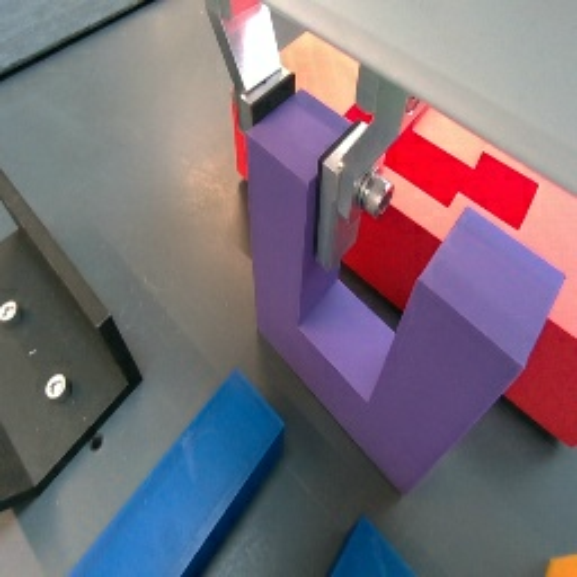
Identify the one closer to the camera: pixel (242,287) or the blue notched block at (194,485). blue notched block at (194,485)
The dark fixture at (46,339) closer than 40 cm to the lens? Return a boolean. True
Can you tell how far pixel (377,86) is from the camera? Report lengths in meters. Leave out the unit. 0.107
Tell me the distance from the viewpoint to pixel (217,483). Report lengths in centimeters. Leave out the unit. 13.8
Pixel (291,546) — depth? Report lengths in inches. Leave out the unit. 6.1
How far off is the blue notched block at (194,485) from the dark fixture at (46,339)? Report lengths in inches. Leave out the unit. 4.5
